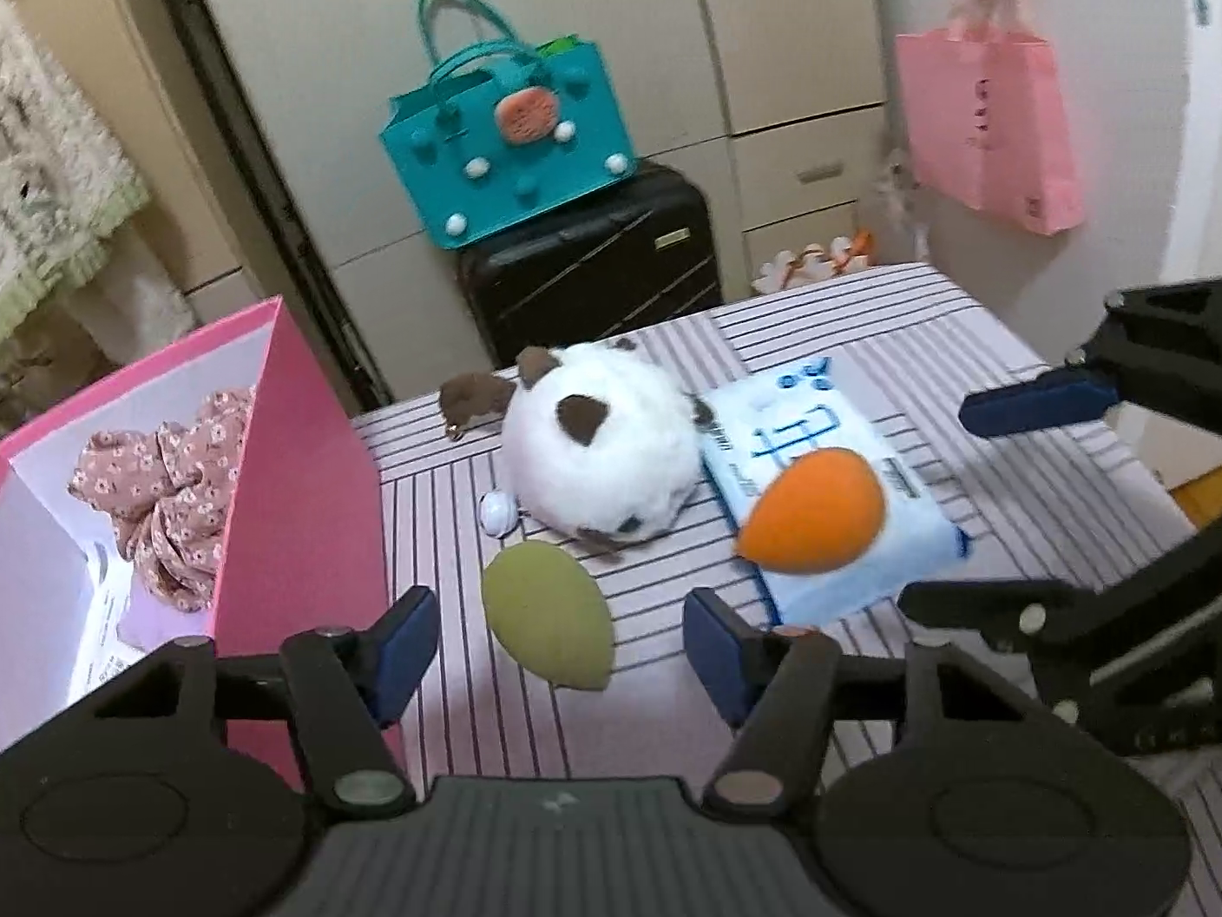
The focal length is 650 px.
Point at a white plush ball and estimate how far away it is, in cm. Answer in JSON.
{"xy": [601, 457], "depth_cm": 22.1}
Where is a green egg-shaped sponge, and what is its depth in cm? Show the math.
Pixel: (546, 626)
Edges: (492, 558), (610, 676)
Apparent size = sqrt((610 - 492)**2 + (676 - 558)**2) = 167 px
Real size ~ 5.7 cm
Distance from the camera = focal length * real size / apparent size = 650 * 5.7 / 167 = 22.2 cm
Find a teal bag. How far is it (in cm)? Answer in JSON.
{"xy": [509, 148], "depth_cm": 75.8}
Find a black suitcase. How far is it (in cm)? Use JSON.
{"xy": [601, 261], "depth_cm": 82.9}
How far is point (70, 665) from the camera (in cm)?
26.7
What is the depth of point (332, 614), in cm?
20.2
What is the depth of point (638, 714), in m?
0.205
